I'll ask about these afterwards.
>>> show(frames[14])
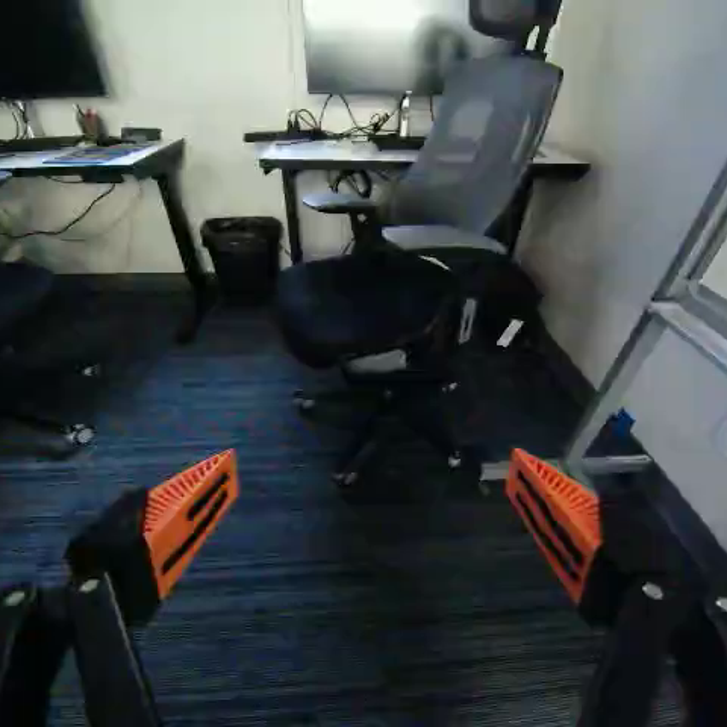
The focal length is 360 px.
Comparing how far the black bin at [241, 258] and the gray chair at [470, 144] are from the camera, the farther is the black bin.
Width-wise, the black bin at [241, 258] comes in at 0.34 m.
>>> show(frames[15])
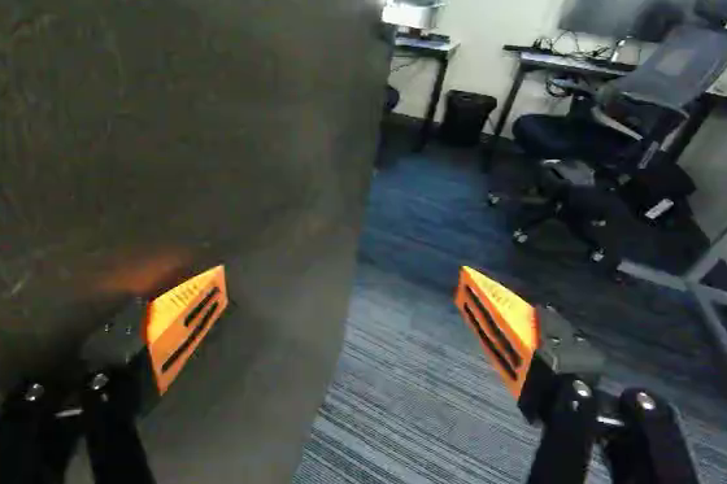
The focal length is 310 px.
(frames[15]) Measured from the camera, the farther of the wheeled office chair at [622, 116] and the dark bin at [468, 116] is the dark bin.
